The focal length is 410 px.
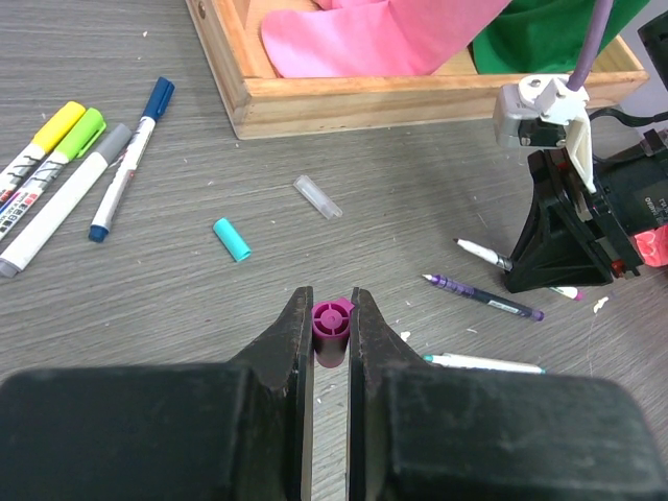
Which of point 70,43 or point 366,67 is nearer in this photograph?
point 70,43

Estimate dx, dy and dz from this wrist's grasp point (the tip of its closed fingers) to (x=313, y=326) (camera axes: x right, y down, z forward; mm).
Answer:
(-4, 5, -27)

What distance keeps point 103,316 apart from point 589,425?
261 mm

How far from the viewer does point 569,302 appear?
392 millimetres

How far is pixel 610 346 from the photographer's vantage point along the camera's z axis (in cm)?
38.8

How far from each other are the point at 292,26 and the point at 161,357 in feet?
0.973

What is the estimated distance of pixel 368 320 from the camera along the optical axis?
0.110m

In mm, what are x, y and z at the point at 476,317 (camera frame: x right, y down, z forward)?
(119, 55, 342)

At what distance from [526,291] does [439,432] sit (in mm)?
358

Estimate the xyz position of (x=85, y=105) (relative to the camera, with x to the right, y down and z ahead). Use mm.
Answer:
(-178, -104, 289)

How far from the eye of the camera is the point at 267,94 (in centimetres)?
28.8

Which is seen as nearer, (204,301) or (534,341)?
(204,301)

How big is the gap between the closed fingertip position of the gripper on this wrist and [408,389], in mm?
111

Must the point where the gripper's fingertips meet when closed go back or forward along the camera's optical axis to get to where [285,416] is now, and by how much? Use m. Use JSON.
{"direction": "back", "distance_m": 0.095}

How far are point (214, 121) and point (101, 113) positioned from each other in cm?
7.9

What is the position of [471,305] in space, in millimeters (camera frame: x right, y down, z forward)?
(116, 45, 345)

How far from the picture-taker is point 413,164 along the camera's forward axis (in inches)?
15.28

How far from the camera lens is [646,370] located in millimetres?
394

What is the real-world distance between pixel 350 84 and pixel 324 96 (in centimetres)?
2.6

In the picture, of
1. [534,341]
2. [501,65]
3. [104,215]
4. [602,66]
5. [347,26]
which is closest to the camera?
[104,215]

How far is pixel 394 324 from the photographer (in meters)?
0.311

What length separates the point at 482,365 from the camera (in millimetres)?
317

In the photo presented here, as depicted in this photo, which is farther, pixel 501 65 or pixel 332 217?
pixel 501 65

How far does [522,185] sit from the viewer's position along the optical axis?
0.438 meters

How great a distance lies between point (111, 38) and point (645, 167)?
39.5cm

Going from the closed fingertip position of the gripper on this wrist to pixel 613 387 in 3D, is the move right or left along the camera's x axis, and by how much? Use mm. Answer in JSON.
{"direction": "right", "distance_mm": 26}

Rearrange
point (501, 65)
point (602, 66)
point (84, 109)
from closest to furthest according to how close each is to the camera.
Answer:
point (84, 109) → point (501, 65) → point (602, 66)
